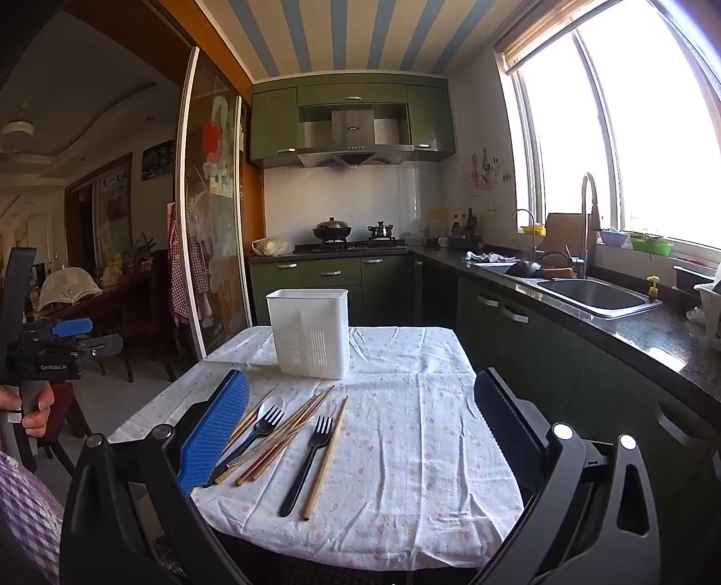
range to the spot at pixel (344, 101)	189 centimeters.
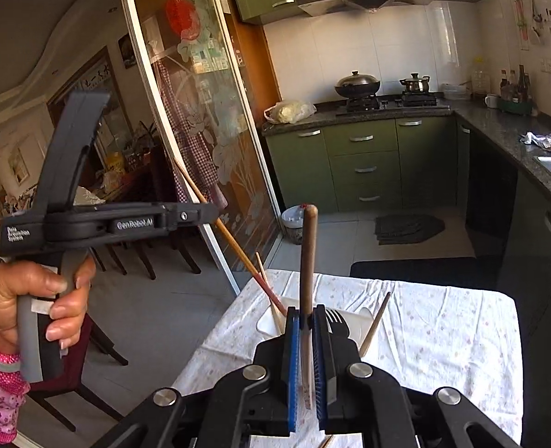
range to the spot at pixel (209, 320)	160 centimeters.
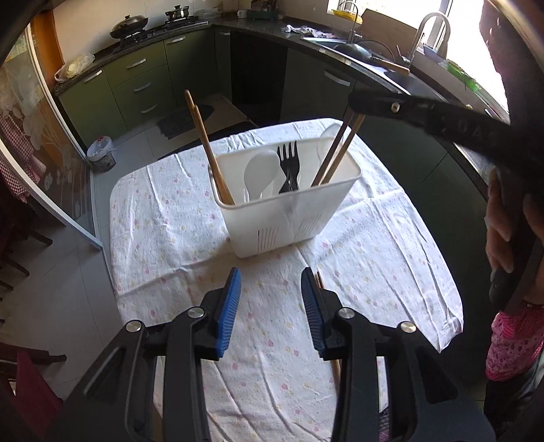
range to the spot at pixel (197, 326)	7 centimeters.
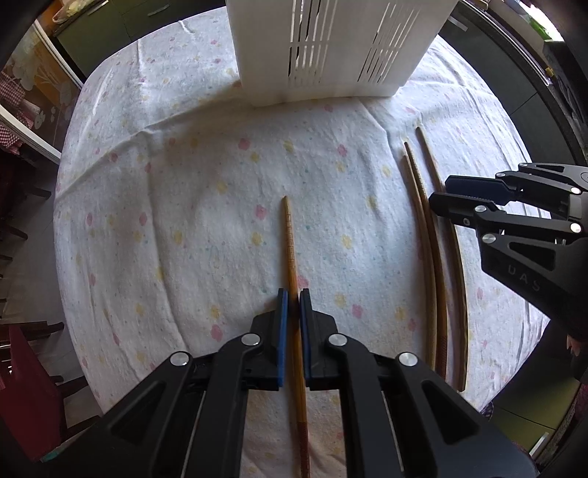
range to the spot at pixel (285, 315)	10 centimeters.
